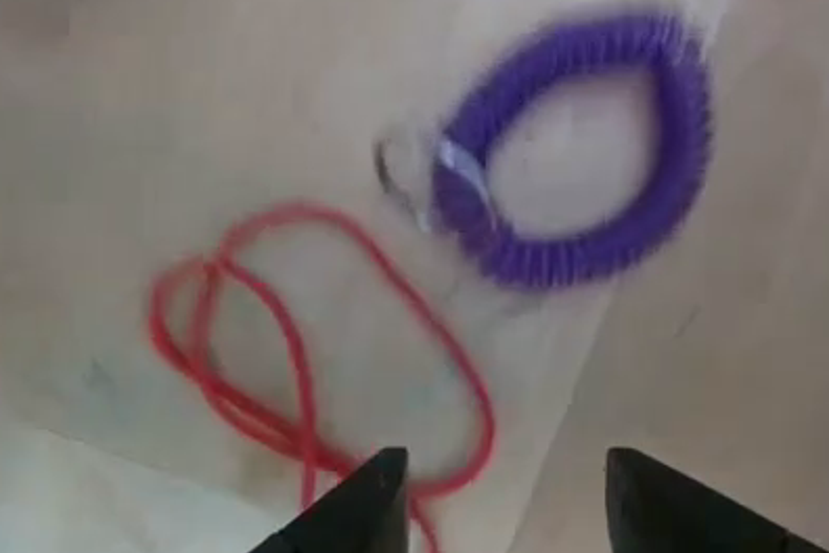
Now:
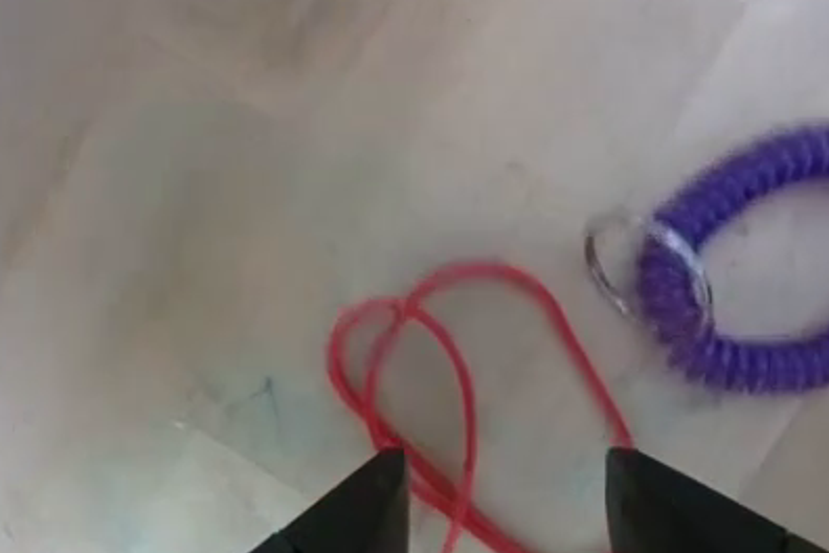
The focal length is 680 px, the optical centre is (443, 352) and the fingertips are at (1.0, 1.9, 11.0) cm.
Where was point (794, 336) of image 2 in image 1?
[592, 225]
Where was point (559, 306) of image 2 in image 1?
[368, 236]
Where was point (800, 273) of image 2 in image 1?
[588, 164]
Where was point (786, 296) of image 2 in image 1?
[579, 189]
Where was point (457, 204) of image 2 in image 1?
[249, 151]
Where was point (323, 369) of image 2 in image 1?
[149, 341]
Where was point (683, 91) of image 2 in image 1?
[445, 3]
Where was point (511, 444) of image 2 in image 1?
[349, 380]
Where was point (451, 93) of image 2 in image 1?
[220, 38]
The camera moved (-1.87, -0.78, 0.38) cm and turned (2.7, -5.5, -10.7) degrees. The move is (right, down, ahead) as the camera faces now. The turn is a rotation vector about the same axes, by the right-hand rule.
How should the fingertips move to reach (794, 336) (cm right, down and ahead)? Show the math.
In image 1: (592, 225)
Lens distortion: small
Without the rotation = (592, 225) rotated by (-2.7, 5.5, 10.7) degrees = (679, 291)
Disparity in x = 679 − 794 = -115 px
Pixels from centre = 679 − 443 = 236 px
Depth = (focal length × move right − pixels from centre × move ahead) ÷ disparity = (680 × (-1.87) − 236 × 0.38) ÷ (-115) = (-1271.6 − 89.68) ÷ (-115) = -1361.28 ÷ (-115) = 11.8 cm
Right of the camera = (x − centre x) × depth ÷ focal length = (794 − 443) × 11.8 ÷ 680 = 6.1 cm
Down from the camera = (y − centre y) × depth ÷ focal length = (336 − 352) × 11.8 ÷ 680 = -0.3 cm
Offset = (right, down, depth) − fingertips = (6.1, -0.3, 11.8) − (1.0, 1.9, 11.0) = (5.1, -2.2, 0.8) cm
Between the fingers? no
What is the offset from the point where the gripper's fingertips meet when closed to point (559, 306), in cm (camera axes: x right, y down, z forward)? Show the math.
In image 1: (368, 236)
Lens distortion: small
Without the rotation = (368, 236) rotated by (-2.7, 5.5, 10.7) degrees = (453, 263)
Disparity in x = 453 − 559 = -106 px
Pixels from centre = 453 − 443 = 10 px
Depth = (focal length × move right − pixels from centre × move ahead) ÷ disparity = (680 × (-1.87) − 10 × 0.38) ÷ (-106) = (-1271.6 − 3.8) ÷ (-106) = -1275.4 ÷ (-106) = 12.0 cm
Right of the camera = (x − centre x) × depth ÷ focal length = (559 − 443) × 12.0 ÷ 680 = 2.0 cm
Down from the camera = (y − centre y) × depth ÷ focal length = (306 − 352) × 12.0 ÷ 680 = -0.8 cm
Offset = (right, down, depth) − fingertips = (2.0, -0.8, 12.0) − (1.0, 1.9, 11.0) = (1.0, -2.7, 1.0) cm
Between the fingers? no
